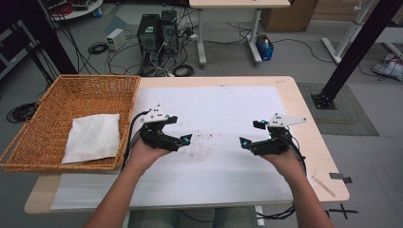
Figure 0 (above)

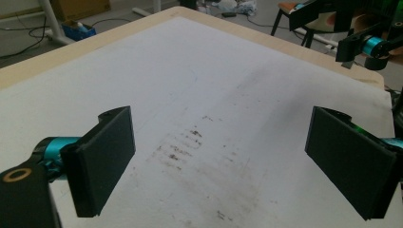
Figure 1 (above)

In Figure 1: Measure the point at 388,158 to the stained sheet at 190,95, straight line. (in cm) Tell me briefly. ~27.6 cm
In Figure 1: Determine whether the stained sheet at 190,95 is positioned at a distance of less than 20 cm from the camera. no
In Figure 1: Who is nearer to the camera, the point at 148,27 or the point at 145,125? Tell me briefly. It looks like the point at 145,125 is nearer.
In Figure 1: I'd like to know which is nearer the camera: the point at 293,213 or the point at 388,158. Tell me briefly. Going with the point at 388,158.
